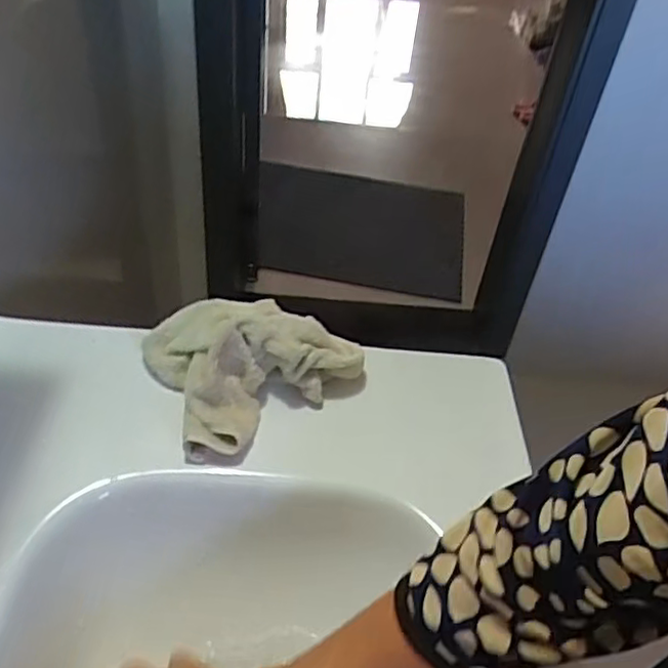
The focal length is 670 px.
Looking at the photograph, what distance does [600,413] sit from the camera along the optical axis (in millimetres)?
1672

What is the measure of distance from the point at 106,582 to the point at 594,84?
3.950 feet

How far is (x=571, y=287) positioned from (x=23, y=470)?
131.7cm

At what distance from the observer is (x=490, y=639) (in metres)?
0.342

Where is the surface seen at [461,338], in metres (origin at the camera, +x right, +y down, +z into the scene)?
(0.361, 0.013, 1.883)

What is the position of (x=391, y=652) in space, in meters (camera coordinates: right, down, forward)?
(0.032, 0.175, 0.365)

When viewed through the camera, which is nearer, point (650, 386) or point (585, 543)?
point (585, 543)

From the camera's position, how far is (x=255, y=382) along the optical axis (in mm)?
515

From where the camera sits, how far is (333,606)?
49.4 centimetres

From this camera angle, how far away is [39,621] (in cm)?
45.5

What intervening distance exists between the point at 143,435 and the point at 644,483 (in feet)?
1.324

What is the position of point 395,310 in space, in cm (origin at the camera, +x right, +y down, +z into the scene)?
(17.5, -6.5, 188.3)

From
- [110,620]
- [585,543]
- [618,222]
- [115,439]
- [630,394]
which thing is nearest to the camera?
[585,543]

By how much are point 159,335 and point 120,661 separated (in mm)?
243

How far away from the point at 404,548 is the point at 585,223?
1195 mm

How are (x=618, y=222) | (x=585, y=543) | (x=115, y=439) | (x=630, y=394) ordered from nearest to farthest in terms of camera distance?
(x=585, y=543) → (x=115, y=439) → (x=618, y=222) → (x=630, y=394)

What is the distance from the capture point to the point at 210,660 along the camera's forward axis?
1.589 feet

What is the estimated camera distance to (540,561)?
0.326 meters

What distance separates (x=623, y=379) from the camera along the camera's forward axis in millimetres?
1670

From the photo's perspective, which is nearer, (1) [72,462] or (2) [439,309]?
(1) [72,462]

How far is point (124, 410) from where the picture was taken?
0.555m

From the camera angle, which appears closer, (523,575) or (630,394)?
(523,575)

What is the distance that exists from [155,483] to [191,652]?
0.128 m
